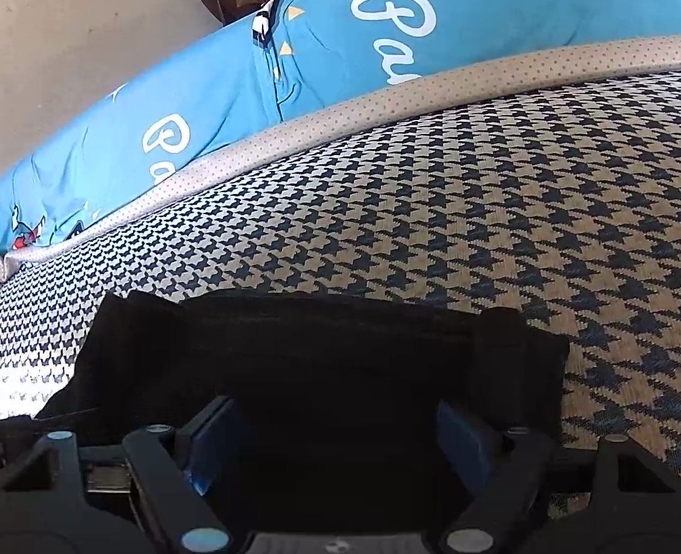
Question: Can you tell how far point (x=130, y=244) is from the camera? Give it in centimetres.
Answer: Roughly 49.3 centimetres.

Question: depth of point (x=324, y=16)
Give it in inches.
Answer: About 17.3 inches.

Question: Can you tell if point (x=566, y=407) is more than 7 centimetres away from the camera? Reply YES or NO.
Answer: YES

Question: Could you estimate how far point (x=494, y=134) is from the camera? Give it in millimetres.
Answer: 337 millimetres or so.

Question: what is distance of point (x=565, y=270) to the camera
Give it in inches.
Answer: Point (x=565, y=270) sits about 8.1 inches away.

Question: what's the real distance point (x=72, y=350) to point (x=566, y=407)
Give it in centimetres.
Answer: Straight line: 39.8 centimetres.

